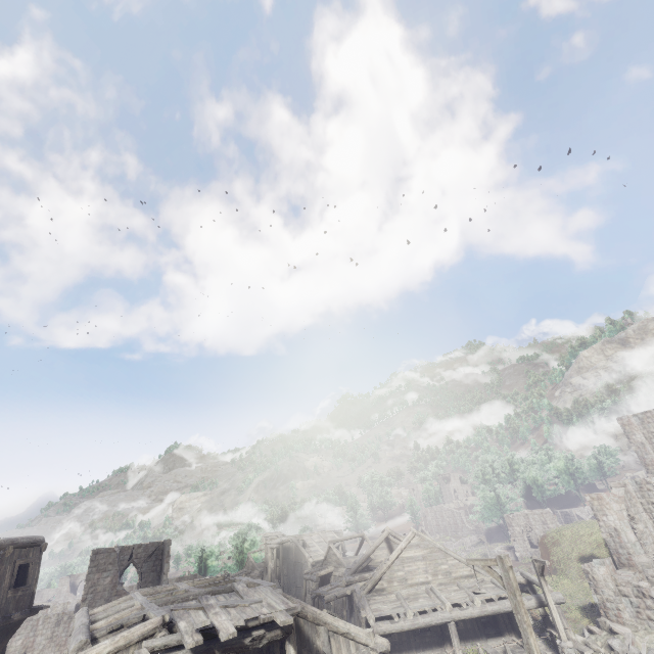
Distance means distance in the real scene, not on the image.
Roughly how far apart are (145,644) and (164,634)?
0.53m

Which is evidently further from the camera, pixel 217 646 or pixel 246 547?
pixel 246 547

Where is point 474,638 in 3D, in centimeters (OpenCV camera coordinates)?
(896, 1888, 1984)

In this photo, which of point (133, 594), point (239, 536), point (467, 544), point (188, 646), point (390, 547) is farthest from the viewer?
point (239, 536)

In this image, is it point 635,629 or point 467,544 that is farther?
point 467,544

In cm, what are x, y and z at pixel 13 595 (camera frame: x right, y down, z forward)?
(-1436, 1230, 1499)

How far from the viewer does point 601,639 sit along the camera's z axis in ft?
60.2

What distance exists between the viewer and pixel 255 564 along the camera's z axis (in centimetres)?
5825

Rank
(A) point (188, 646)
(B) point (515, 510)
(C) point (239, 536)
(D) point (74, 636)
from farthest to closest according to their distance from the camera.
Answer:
(C) point (239, 536), (B) point (515, 510), (D) point (74, 636), (A) point (188, 646)

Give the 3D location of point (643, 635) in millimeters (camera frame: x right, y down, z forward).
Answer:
(16805, 16371, 17375)

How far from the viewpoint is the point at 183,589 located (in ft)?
53.1

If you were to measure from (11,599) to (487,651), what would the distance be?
2467 centimetres

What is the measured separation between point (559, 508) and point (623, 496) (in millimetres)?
60159

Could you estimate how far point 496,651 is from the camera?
60.9 ft

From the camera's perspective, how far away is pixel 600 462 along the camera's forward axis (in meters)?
72.6

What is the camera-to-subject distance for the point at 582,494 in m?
75.5

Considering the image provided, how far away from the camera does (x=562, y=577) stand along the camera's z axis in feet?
92.0

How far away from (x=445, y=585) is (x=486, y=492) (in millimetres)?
48587

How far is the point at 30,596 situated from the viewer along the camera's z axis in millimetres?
15891

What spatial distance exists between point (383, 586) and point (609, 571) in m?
13.5

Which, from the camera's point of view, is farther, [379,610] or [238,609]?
[379,610]

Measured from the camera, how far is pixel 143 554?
103ft

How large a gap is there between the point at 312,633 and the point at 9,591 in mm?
13807
